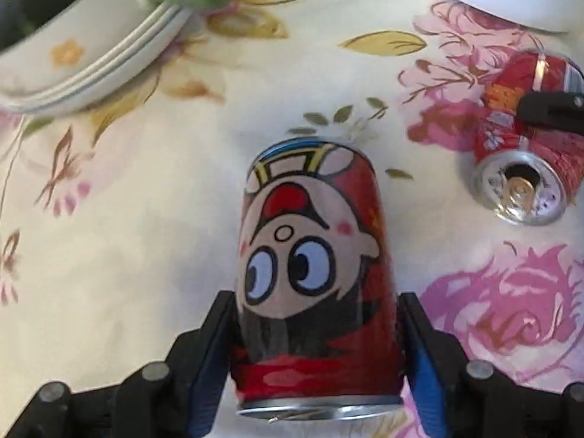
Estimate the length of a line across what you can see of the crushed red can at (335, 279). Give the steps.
Actual span ≈ 4.4 cm
Edges: (238, 279), (392, 279)
Apparent span = 392 - 238 = 154 px
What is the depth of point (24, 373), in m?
0.110
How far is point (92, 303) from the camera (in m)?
0.123
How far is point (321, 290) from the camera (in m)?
0.091
